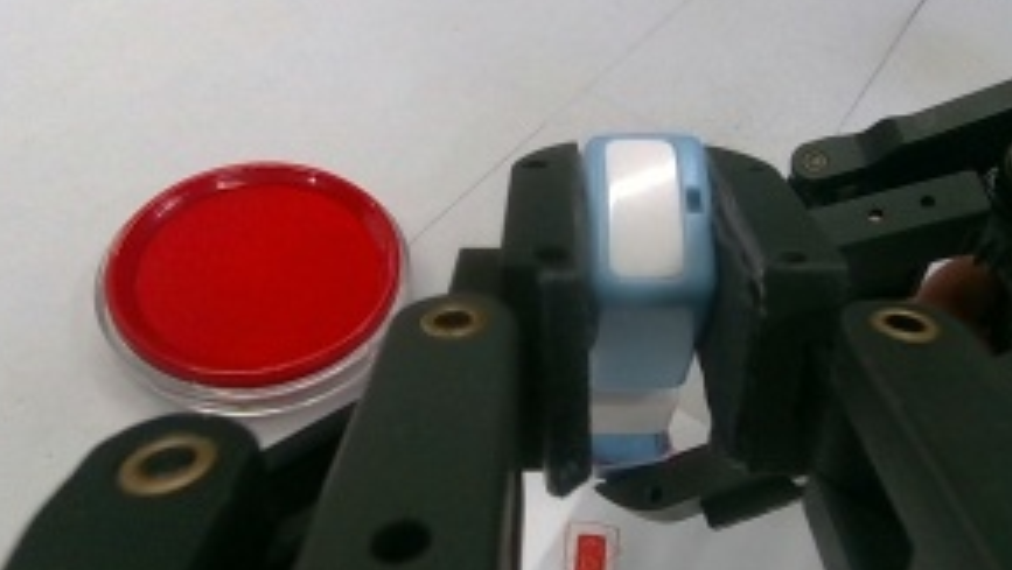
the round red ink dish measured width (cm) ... 7
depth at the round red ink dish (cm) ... 21
